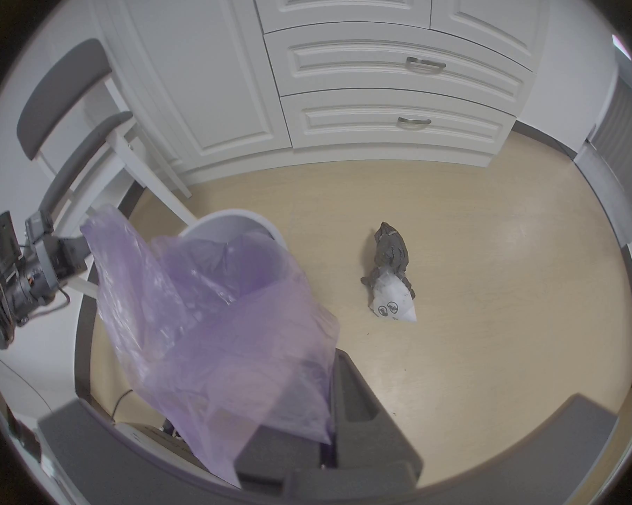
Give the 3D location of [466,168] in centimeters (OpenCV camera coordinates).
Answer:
(59.7, -34.3, 55.5)

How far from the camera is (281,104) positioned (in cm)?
43.7

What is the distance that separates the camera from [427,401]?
0.903 ft

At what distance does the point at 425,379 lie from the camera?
29.9cm

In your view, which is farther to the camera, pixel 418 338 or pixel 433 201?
pixel 433 201

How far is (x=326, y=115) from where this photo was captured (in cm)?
46.8

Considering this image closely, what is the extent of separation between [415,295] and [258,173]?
0.682m

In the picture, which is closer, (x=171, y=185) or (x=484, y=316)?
(x=484, y=316)

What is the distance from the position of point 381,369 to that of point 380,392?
50 mm

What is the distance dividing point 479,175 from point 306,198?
698 millimetres

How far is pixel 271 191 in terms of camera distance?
0.612 metres

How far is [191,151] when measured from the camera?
1.830 feet

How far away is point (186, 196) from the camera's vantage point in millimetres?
670

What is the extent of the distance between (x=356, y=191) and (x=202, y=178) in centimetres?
65.5

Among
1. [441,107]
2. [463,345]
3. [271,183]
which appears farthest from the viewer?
[271,183]

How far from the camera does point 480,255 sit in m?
0.399

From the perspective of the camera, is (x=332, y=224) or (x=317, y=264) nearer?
(x=317, y=264)

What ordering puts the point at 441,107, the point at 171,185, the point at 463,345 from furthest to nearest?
the point at 171,185, the point at 441,107, the point at 463,345

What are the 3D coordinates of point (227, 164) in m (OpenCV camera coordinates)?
(-0.354, -0.350, 0.642)

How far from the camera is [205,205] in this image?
2.106 ft

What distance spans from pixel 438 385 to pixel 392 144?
0.711 metres

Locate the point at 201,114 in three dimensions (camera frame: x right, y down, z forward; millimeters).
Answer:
(-367, -439, 439)

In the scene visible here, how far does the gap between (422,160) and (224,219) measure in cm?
70.1
